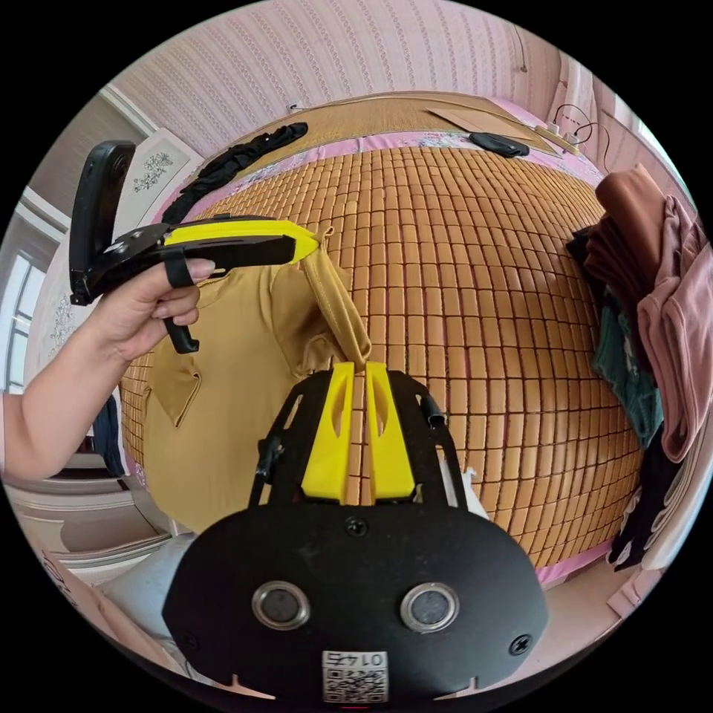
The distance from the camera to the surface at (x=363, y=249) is 295 millimetres.
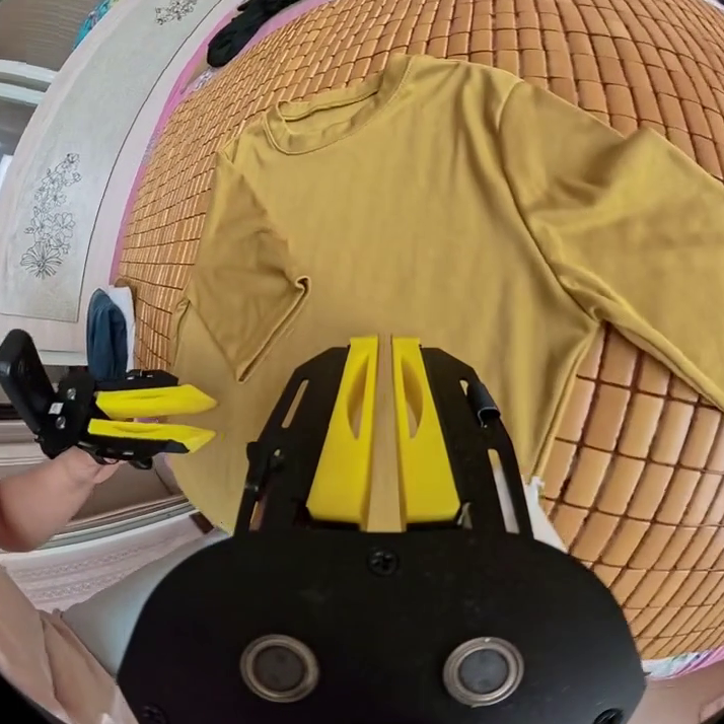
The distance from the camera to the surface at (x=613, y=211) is 124 millimetres.
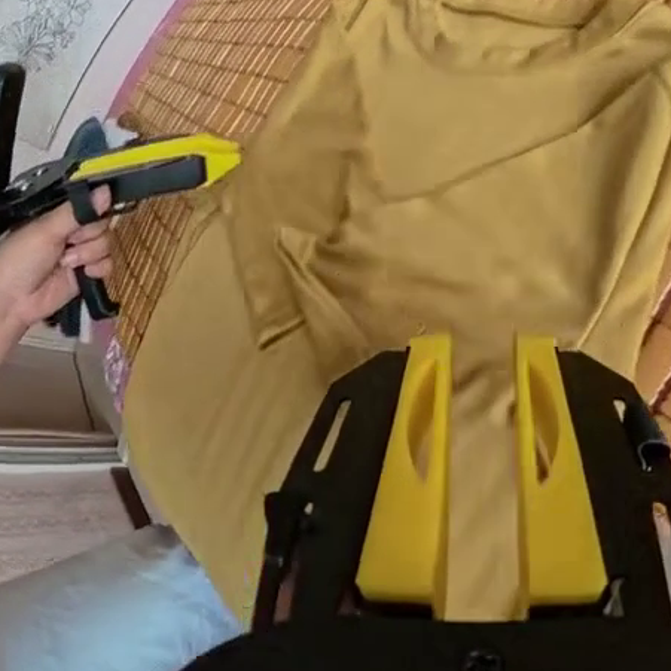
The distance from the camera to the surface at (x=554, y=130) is 214 millimetres.
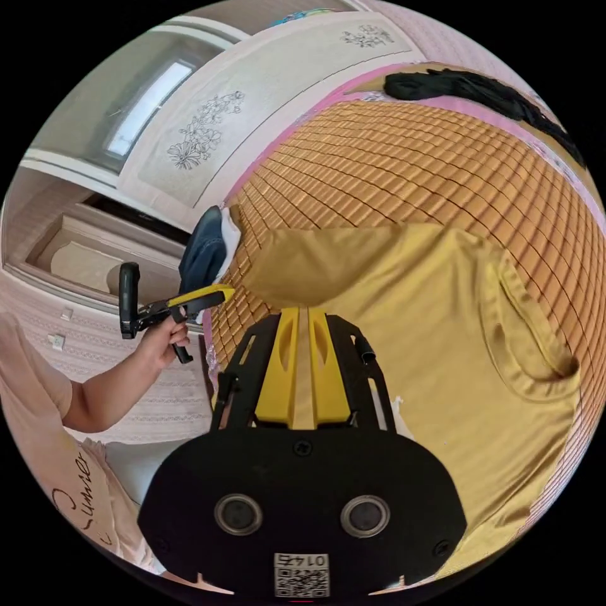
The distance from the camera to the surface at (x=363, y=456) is 40 millimetres.
